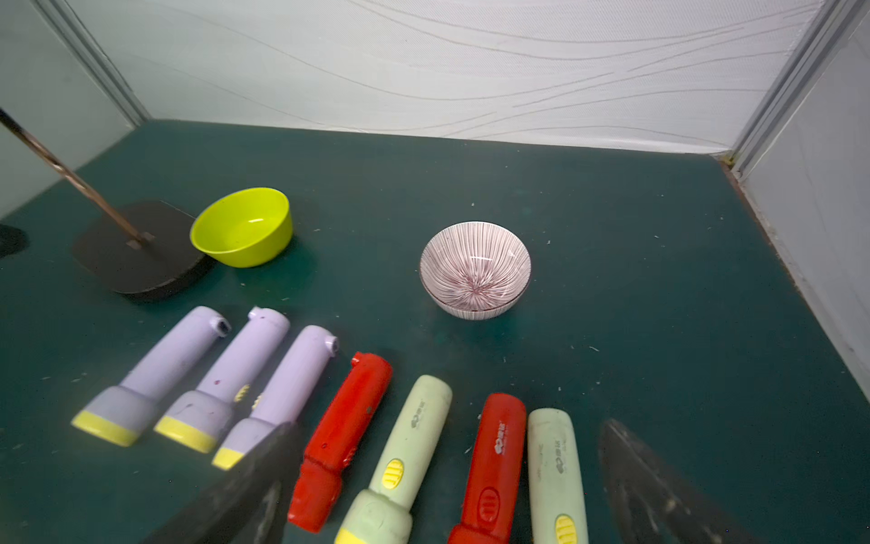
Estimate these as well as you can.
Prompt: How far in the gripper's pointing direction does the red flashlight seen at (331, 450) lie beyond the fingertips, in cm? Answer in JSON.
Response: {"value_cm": 9}

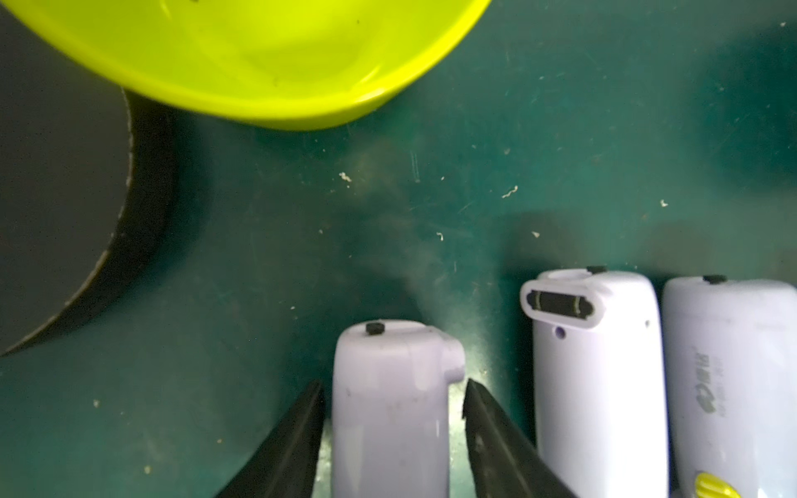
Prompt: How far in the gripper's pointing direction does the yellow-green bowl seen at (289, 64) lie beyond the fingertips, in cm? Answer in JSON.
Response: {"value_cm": 5}

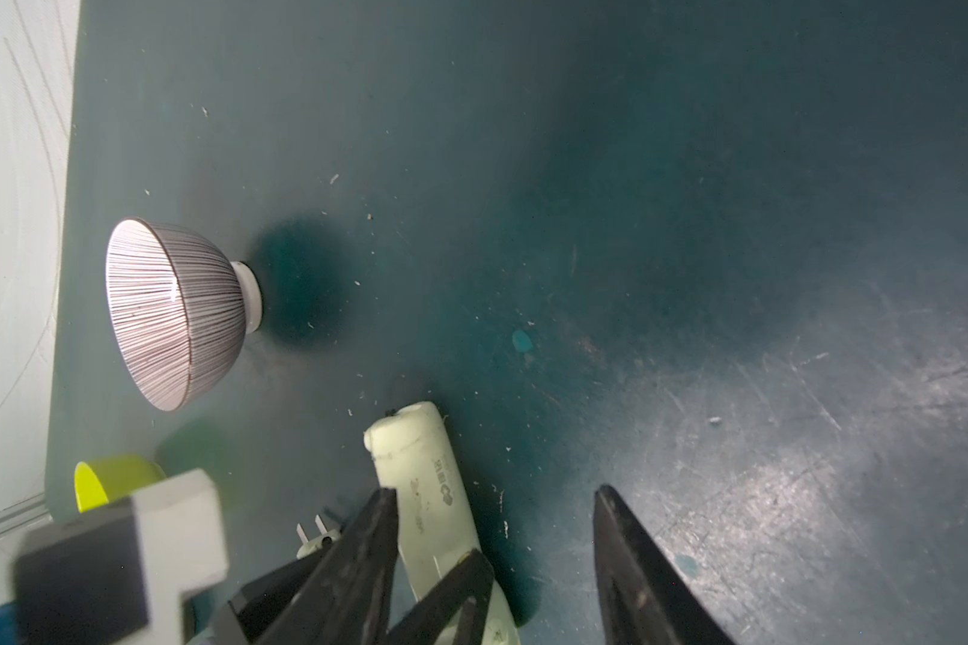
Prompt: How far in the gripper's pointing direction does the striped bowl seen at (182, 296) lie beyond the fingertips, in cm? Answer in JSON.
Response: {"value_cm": 13}

